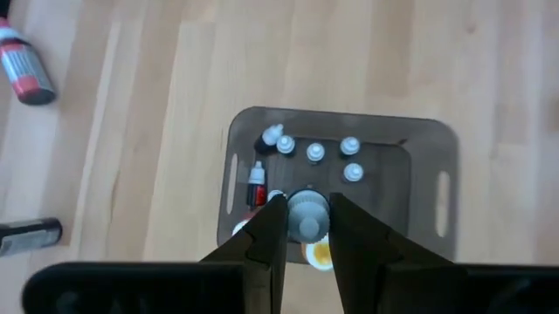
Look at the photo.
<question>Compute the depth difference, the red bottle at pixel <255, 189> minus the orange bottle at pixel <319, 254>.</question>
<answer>9.1 cm</answer>
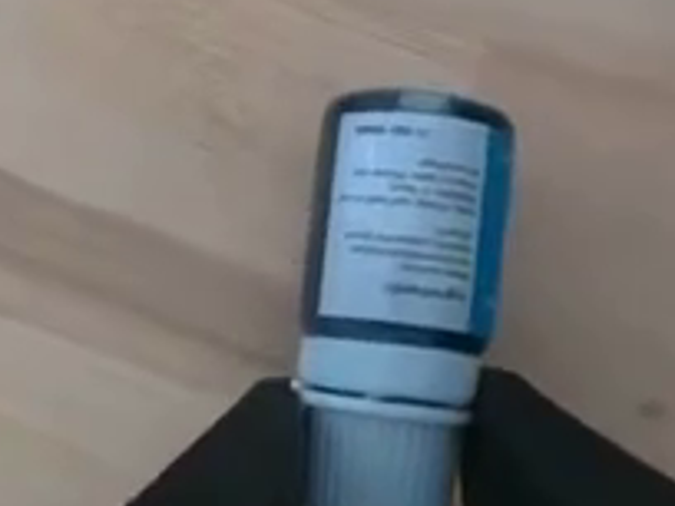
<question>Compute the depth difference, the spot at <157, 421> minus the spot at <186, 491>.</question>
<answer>4.4 cm</answer>
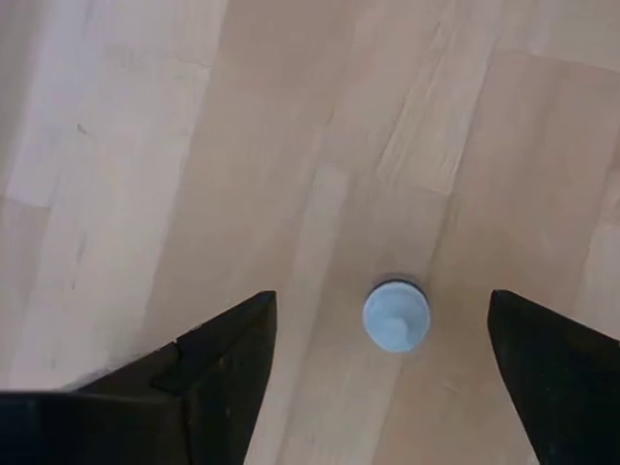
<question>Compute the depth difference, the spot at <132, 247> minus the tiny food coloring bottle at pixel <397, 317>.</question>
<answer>5.5 cm</answer>
